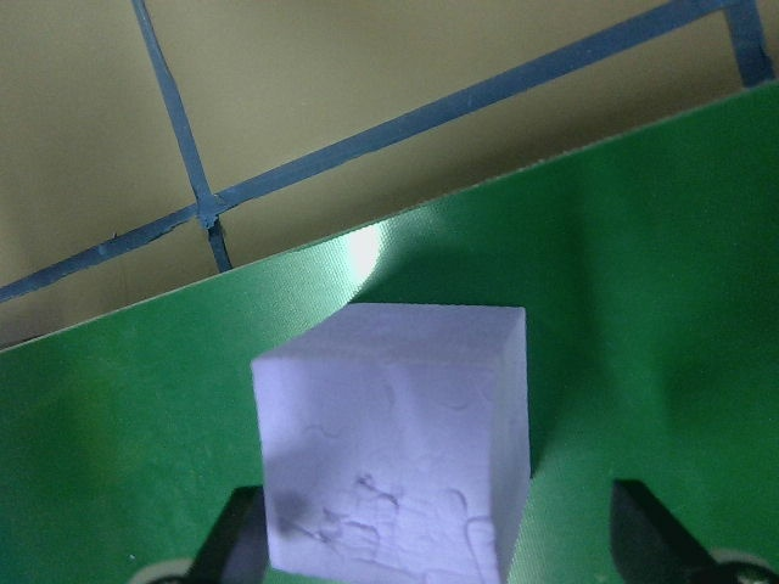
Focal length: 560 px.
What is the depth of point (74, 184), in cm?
31.2
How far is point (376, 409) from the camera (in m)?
0.132
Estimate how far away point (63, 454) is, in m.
0.257
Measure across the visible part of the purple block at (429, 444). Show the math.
Real span ≈ 7.6 cm
Edge pixels: (262, 444), (527, 444)
Apparent span = 527 - 262 = 265 px
